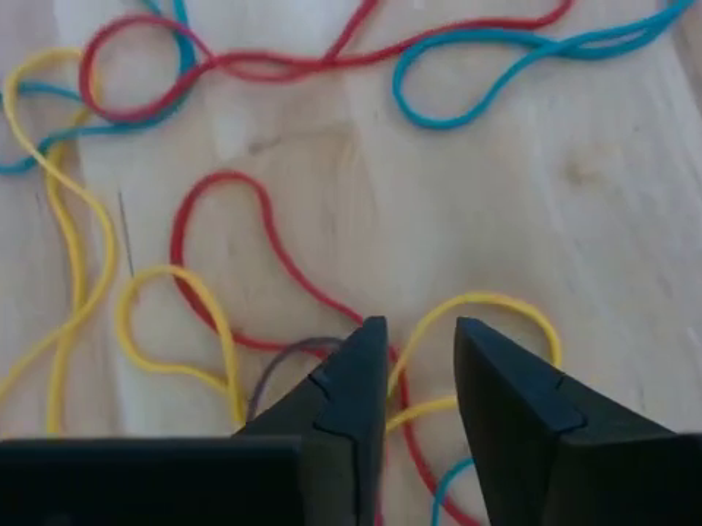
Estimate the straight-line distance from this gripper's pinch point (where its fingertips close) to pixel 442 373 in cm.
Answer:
2.0

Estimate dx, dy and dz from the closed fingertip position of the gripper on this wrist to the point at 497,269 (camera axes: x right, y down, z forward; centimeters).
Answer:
(2.1, -1.6, 1.5)

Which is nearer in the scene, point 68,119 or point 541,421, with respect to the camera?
point 541,421

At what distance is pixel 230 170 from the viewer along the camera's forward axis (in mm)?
145

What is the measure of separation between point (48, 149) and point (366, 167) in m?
0.106

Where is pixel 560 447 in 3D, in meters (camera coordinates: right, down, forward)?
(0.026, 0.023, 0.058)

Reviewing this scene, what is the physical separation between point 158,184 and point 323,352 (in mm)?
73

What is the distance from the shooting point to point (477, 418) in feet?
0.290

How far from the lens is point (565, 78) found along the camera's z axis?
4.89 inches

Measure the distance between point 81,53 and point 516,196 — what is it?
0.147 m

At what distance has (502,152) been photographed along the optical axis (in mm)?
126

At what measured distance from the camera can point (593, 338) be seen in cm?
11.6

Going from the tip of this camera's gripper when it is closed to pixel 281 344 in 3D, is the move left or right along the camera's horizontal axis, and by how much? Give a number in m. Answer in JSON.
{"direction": "left", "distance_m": 0.037}

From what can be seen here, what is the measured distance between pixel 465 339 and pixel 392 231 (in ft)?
0.148

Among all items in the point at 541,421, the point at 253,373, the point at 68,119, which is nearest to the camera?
the point at 541,421

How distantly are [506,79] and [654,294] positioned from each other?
6.8cm

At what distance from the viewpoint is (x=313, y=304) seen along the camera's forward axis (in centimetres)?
13.5

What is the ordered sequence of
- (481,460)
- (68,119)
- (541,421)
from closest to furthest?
1. (541,421)
2. (481,460)
3. (68,119)

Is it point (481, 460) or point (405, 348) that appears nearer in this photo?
point (481, 460)

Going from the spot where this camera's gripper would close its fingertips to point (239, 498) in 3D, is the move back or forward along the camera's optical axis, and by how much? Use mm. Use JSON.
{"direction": "back", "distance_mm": 73}

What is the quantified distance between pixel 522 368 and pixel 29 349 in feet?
0.493

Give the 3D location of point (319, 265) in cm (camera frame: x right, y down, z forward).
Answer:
(-0.9, 0.1, 13.5)

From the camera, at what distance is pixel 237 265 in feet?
0.463

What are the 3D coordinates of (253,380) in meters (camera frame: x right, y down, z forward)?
(-0.027, 0.033, 0.136)

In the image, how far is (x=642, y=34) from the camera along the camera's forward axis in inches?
4.73

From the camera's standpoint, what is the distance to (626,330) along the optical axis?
0.115 m

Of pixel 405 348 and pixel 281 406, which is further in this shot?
pixel 405 348
